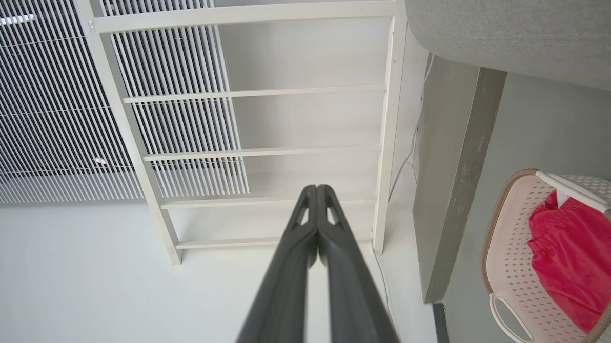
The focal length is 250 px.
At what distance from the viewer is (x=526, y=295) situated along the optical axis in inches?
18.06

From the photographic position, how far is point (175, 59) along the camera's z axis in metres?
0.752

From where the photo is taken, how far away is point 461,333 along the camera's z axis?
841mm

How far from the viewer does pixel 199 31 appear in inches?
28.67

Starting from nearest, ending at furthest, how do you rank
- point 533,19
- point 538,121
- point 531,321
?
point 533,19
point 531,321
point 538,121

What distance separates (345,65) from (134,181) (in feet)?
3.415

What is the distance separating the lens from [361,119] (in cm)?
103.2

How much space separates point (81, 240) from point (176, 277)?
49.8cm

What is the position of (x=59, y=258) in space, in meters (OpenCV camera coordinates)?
(-1.098, 0.388, 1.086)

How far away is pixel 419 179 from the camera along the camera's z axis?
0.991 m

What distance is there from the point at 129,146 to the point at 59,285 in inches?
31.09

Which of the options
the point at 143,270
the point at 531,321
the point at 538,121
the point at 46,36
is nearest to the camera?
the point at 531,321

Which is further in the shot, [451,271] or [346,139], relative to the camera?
[346,139]

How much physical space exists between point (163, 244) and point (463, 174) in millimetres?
1180

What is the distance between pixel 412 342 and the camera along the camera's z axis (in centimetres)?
91.8

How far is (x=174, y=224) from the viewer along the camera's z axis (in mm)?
1080

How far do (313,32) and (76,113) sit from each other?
96.9cm

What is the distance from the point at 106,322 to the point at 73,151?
72.3cm

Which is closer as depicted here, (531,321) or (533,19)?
(533,19)

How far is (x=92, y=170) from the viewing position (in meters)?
1.093

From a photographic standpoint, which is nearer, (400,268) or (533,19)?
(533,19)

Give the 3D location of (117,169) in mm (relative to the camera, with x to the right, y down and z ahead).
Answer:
(-819, -10, 1093)

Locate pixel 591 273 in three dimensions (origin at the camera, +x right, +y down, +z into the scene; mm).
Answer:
(428, 153, 340)
